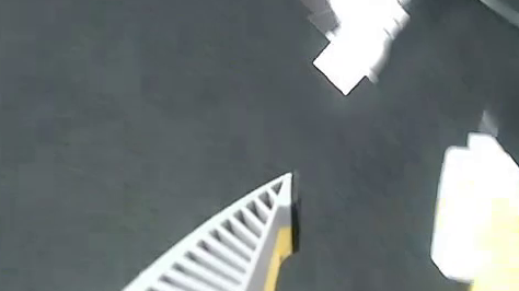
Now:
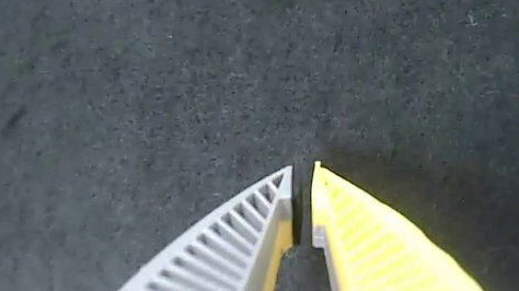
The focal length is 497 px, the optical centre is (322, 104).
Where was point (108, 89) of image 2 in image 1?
hidden
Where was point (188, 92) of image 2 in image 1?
hidden
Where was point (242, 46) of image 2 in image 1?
hidden
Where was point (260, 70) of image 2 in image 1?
hidden
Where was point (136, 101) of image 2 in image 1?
hidden
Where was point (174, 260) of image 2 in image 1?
on the gripper
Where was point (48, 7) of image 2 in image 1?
[136, 240]
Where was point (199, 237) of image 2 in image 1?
on the gripper
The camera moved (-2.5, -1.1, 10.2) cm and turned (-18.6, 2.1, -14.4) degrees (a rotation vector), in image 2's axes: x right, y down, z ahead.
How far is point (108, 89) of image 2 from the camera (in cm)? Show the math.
Same point in image 1: hidden, so can't triangulate
Depth ≈ 14.2 cm
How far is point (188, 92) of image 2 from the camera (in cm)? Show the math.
Same point in image 1: hidden, so can't triangulate
Depth ≈ 13.9 cm
